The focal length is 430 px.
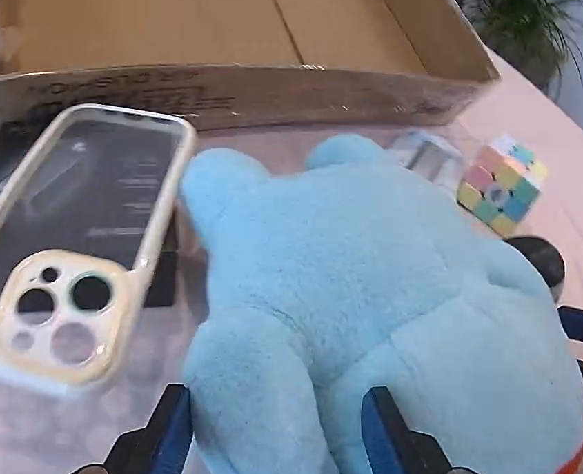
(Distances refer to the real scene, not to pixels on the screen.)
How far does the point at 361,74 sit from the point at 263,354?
245 millimetres

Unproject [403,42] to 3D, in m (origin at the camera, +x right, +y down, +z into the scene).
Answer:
(0.131, -0.229, 0.447)

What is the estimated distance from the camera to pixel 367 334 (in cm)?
11.8

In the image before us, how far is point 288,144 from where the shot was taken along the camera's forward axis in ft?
0.978

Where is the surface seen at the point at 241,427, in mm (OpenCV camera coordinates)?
(-13, 49, 100)

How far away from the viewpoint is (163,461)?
3.13 inches

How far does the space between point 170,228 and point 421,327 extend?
0.118 meters

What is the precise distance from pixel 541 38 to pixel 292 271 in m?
1.765

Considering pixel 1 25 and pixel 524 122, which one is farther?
pixel 524 122

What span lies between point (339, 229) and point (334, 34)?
338mm

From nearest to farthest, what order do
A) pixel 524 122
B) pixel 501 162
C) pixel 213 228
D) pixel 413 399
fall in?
pixel 413 399 < pixel 213 228 < pixel 501 162 < pixel 524 122

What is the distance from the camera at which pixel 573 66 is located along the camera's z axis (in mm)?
1501

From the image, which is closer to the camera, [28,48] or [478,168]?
[28,48]

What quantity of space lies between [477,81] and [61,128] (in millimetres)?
391

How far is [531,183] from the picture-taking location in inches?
11.35

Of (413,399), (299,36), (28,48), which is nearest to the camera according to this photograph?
(413,399)

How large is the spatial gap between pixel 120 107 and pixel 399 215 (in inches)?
6.24

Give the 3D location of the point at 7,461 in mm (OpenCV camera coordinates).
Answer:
(-122, 93, 132)

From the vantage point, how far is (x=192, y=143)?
0.678 feet

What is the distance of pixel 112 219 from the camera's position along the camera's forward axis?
0.168m

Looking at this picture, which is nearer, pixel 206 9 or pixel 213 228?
pixel 213 228

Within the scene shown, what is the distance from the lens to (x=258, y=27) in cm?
35.4

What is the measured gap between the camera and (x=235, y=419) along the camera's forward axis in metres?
0.102
